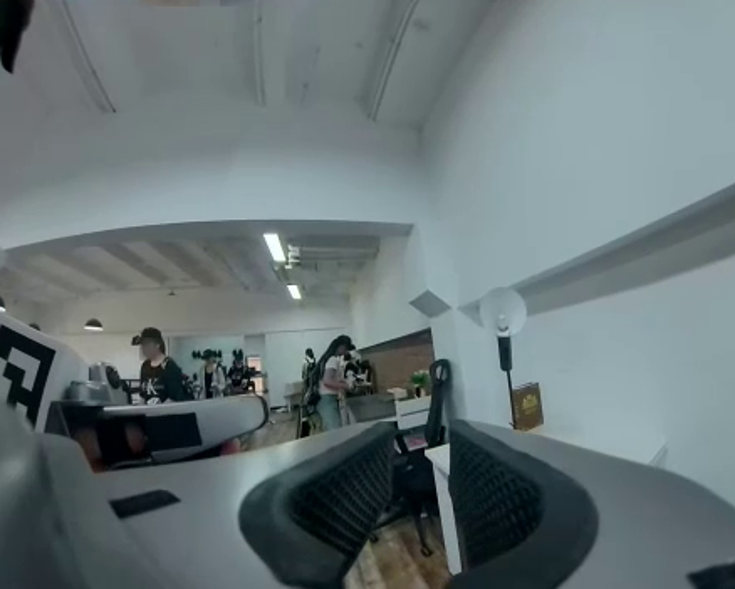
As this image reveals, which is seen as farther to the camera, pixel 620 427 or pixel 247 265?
pixel 247 265

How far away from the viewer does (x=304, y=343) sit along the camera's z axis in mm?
5485

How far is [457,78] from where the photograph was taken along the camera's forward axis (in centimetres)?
135.7

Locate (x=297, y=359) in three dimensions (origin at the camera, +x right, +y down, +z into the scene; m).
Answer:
(-1.500, 1.372, 5.397)

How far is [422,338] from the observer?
2.651m

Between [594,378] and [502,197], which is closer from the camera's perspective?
[594,378]

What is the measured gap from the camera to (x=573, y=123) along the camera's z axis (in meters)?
0.624

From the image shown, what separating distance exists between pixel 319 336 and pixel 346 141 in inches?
171.70

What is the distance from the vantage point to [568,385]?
0.855 metres

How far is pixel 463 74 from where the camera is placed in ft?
4.185

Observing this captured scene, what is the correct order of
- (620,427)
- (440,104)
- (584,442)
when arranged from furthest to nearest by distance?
(440,104), (584,442), (620,427)

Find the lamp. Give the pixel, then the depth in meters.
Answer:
(502, 314), 0.696 meters

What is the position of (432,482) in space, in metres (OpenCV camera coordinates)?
(0.321, 1.074, 1.218)

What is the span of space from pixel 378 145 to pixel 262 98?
1000mm

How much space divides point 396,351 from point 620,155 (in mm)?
3394

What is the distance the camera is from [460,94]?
1336 mm

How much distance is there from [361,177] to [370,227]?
0.376 meters

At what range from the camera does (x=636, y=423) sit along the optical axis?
1.709ft
